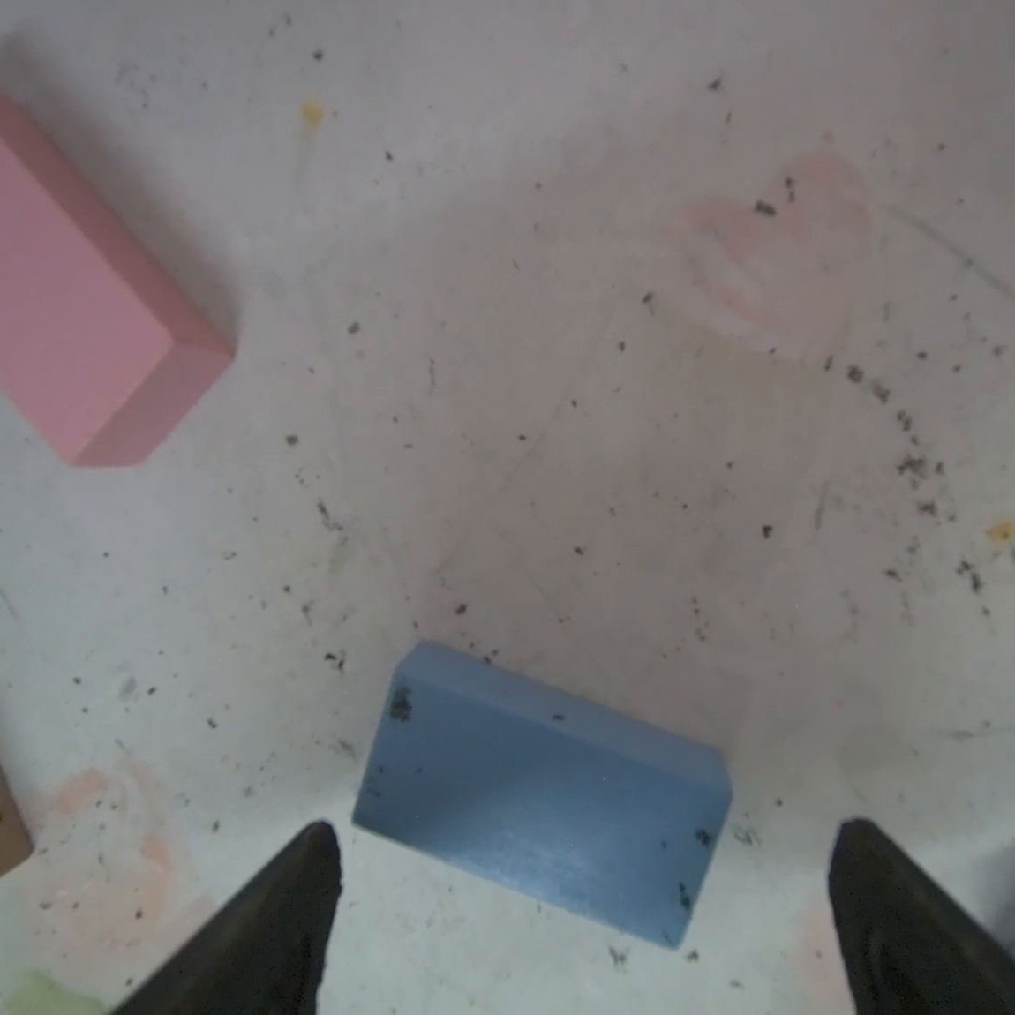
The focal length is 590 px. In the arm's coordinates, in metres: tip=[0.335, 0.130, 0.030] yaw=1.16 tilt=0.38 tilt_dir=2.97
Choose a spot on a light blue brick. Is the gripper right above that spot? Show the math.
Light blue brick: pixel (540, 791)
Spot straight below the gripper: (583, 832)
Offset right in the image: about -0.007 m
Offset up in the image: about 0.007 m
Image right, in the arm's axes = (cos(yaw), sin(yaw)) = (cos(1.16), sin(1.16)) = (0.399, 0.917)
Image up, in the arm's axes = (-sin(yaw), cos(yaw)) = (-0.917, 0.399)
Move = offset right * image right + offset up * image up = -0.007 * (0.399, 0.917) + 0.007 * (-0.917, 0.399) = (-0.009, -0.004) m
Target = tip + move = (0.335, 0.130) + (-0.009, -0.004) = (0.326, 0.126) m
Distance to move = sqrt((-0.009)^2 + (-0.004)^2) = 0.010 m
Lined up (within 0.02 m)? 0.010 < 0.02, so yes
